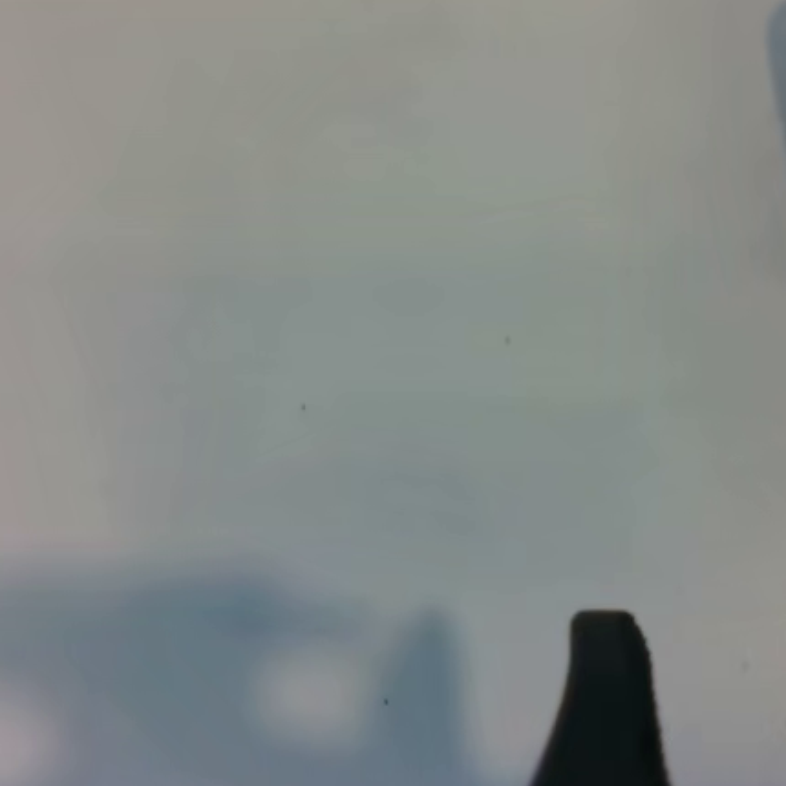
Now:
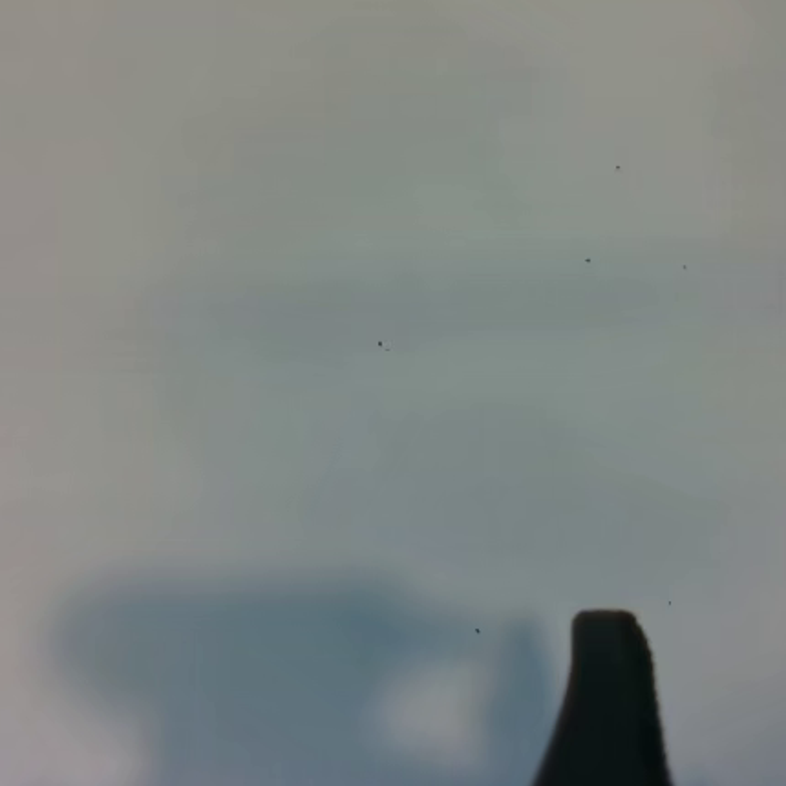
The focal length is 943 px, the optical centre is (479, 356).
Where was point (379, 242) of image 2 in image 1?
[316, 309]
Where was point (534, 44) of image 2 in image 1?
[473, 122]
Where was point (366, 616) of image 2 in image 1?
[286, 678]
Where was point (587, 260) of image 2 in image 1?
[513, 337]
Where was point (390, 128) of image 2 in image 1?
[331, 197]
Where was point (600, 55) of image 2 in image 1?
[534, 137]
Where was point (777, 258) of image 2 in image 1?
[687, 344]
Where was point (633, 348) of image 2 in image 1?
[551, 424]
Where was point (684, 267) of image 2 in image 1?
[602, 349]
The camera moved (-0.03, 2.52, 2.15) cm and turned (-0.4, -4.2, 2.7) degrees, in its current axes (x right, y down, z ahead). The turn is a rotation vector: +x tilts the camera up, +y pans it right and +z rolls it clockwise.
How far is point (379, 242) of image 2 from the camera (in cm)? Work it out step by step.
In image 1: (316, 309)
Lens distortion: small
With the camera's turn undone = (316, 309) rotated by (0.4, 4.2, -2.7) degrees = (384, 309)
Disparity in y = 309 − 242 = 67 px
Pixels from centre = 309 − 356 = -47 px
Depth = (focal length × move down − pixels from centre × move ahead) / disparity = (943 × 2.52 − (-47) × 2.15) / 67 = (2376.36 − (-101.05)) / 67 = 2477.41 / 67 = 37.0 cm
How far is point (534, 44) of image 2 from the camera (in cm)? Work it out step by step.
In image 1: (473, 122)
Lens distortion: small
With the camera's turn undone = (473, 122) rotated by (0.4, 4.2, -2.7) degrees = (531, 113)
Disparity in y = 113 − 44 = 69 px
Pixels from centre = 113 − 356 = -243 px
Depth = (focal length × move down − pixels from centre × move ahead) / disparity = (943 × 2.52 − (-243) × 2.15) / 69 = (2376.36 − (-522.45)) / 69 = 2898.81 / 69 = 42.0 cm
